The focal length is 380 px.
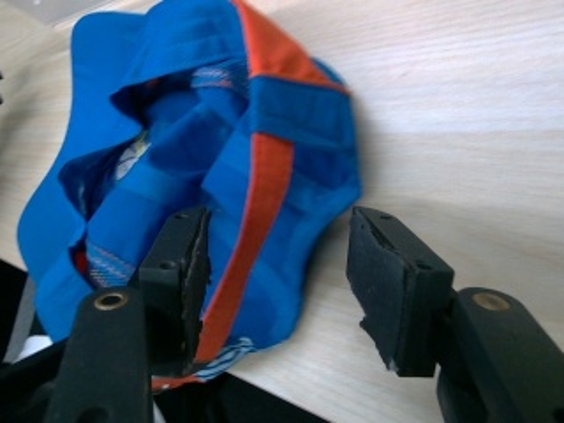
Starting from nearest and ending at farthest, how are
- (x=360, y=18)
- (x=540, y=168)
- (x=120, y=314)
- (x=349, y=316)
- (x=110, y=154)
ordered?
(x=120, y=314) → (x=540, y=168) → (x=349, y=316) → (x=360, y=18) → (x=110, y=154)

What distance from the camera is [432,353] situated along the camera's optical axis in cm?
7.6

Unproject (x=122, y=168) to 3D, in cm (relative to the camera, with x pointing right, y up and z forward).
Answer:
(-10.2, 2.7, 23.5)

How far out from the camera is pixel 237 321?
0.155 meters

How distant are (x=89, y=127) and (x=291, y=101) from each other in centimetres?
17.8

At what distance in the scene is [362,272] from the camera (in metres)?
0.096

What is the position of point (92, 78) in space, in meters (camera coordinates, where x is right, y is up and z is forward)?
(-0.123, 0.087, 0.237)

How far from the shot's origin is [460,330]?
0.219ft

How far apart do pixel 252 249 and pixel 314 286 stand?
3.3 centimetres

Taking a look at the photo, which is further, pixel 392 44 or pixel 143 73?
pixel 143 73

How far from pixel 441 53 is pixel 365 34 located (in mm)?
34

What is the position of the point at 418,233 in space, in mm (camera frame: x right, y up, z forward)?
(48, -8, 140)

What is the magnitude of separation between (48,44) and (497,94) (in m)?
0.390

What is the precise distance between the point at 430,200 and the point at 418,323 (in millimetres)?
75

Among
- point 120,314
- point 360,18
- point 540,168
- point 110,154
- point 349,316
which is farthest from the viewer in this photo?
point 110,154

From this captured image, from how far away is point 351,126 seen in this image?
14.7 centimetres

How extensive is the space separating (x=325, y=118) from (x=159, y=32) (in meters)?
0.105

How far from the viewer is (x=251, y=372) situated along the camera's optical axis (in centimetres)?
16.4

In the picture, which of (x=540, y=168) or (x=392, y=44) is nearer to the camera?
(x=540, y=168)

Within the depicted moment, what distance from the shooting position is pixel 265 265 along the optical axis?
150mm

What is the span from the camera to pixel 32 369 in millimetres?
58

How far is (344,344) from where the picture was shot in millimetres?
145

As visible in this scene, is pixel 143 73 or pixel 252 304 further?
pixel 143 73
